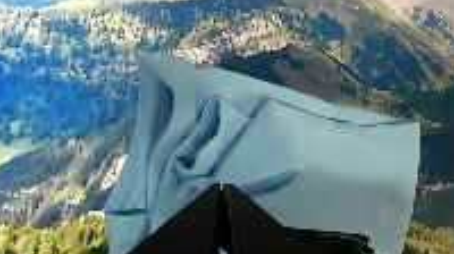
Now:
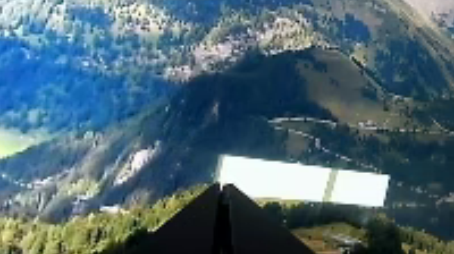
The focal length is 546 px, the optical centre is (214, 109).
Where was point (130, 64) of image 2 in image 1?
[108, 72]
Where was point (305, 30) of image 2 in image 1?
[280, 30]
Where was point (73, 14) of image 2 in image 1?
[49, 27]
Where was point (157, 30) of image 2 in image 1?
[133, 38]
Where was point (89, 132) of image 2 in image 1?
[71, 140]
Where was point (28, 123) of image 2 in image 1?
[10, 134]
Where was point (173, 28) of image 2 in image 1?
[148, 35]
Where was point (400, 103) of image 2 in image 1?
[379, 96]
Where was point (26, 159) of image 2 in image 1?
[10, 170]
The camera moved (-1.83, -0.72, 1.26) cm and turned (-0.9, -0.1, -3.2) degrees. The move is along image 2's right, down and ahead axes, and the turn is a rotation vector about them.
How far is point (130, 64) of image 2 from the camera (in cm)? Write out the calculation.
Match in image 1: (108, 72)
Lens distortion: small
Corrected for the turn = (108, 72) rotated by (0.9, 0.1, 3.2) degrees = (111, 58)
Disparity in x = 111 - 130 = -19 px
Pixels from centre = 111 - 214 = -103 px
Depth = (focal length * move right - pixels from centre * move ahead) / disparity = (546 * (-1.83) - (-103) * 1.26) / (-19) = (-999.18 - (-129.78)) / (-19) = -869.4 / (-19) = 45.8 cm
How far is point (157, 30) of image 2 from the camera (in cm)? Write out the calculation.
Match in image 1: (133, 38)
Lens distortion: small
Corrected for the turn = (133, 38) rotated by (0.9, 0.1, 3.2) degrees = (138, 25)
Disparity in x = 138 - 157 = -19 px
Pixels from centre = 138 - 214 = -76 px
Depth = (focal length * move right - pixels from centre * move ahead) / disparity = (546 * (-1.83) - (-76) * 1.26) / (-19) = (-999.18 - (-95.76)) / (-19) = -903.42 / (-19) = 47.5 cm
